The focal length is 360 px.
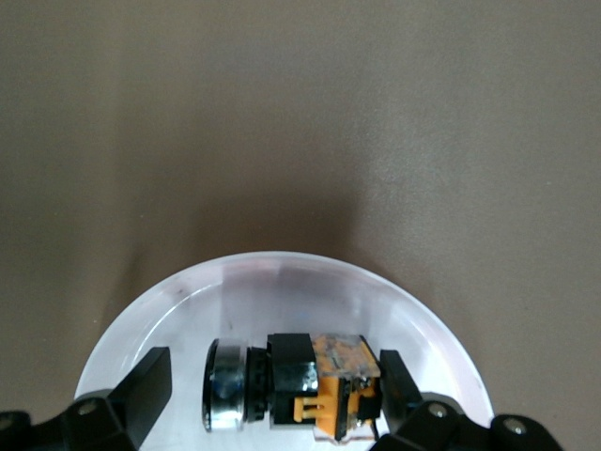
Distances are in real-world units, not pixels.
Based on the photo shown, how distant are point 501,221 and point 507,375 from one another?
2.85 inches

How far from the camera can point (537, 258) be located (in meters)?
0.160

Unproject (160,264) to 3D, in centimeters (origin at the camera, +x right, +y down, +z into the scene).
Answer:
(-6.6, 1.7, 16.8)

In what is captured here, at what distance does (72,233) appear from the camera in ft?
0.550

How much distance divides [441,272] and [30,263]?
0.628 ft

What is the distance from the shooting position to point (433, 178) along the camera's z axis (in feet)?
0.517

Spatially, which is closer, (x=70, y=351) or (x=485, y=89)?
(x=485, y=89)

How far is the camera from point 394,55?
0.498 ft

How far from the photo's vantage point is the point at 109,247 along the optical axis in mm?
168

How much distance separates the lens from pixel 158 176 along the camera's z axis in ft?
0.533

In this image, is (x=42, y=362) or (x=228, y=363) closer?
(x=228, y=363)

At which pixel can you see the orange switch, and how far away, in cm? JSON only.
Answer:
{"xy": [324, 386], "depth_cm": 13.5}

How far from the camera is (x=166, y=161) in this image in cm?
16.2

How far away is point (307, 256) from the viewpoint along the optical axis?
0.484 ft

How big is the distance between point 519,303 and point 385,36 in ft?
0.431

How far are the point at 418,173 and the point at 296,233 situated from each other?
0.059 meters

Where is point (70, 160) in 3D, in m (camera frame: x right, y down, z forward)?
(-0.105, -0.030, 0.163)
